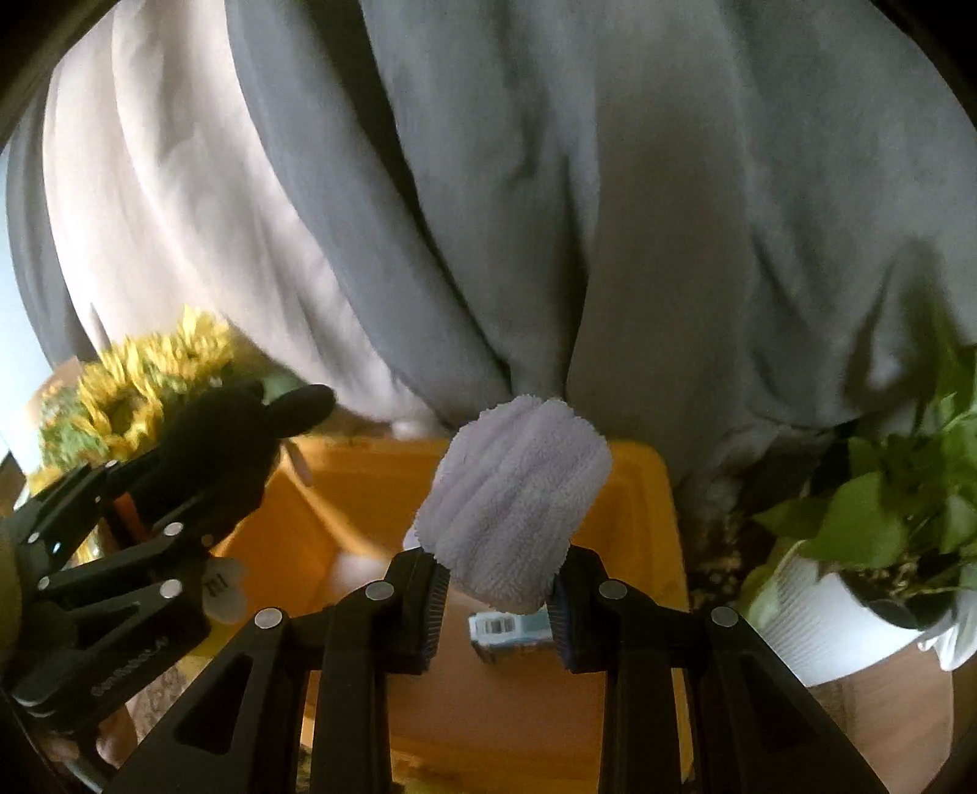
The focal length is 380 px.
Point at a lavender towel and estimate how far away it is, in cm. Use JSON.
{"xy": [519, 500], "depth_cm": 9.2}
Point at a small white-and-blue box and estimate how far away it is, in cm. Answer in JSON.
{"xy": [510, 629], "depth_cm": 21.1}
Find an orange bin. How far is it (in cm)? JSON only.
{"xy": [361, 488], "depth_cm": 26.4}
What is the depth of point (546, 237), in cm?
20.3
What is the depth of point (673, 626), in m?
0.067
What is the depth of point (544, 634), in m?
0.206
